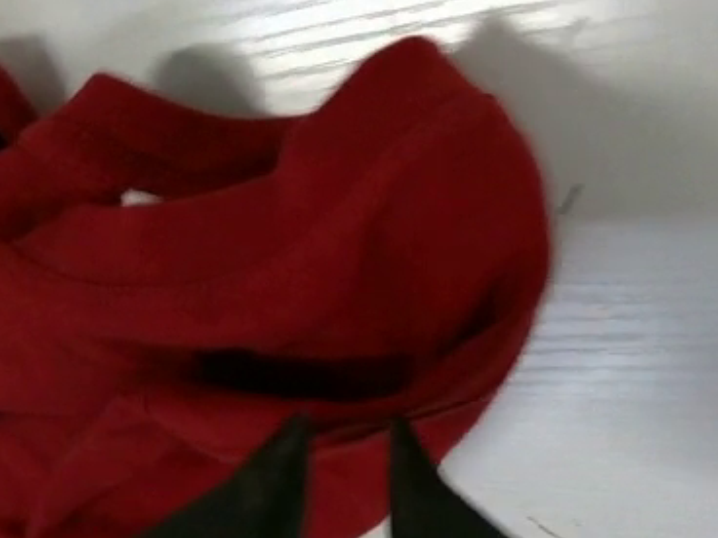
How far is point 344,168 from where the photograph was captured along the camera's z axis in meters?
0.14

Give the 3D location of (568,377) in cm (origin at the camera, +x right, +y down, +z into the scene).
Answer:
(5.3, 2.7, 18.9)

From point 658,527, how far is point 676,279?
71mm

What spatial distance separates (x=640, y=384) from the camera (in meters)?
0.18

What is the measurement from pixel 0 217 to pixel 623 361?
157 millimetres

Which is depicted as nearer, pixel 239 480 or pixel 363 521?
pixel 239 480

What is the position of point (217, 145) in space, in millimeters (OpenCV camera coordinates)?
(-32, -28, 177)

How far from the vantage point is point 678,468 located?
0.610 feet

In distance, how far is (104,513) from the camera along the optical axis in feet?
0.83

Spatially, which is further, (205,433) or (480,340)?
(205,433)

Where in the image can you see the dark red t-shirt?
[223,281]

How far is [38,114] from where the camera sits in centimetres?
22.3

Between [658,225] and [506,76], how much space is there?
4.6 centimetres

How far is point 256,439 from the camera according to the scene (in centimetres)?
17.3

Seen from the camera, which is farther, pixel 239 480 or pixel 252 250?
pixel 252 250

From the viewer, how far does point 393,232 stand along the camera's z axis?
147mm

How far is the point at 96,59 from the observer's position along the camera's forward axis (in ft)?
0.70

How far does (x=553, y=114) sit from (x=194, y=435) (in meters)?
0.11
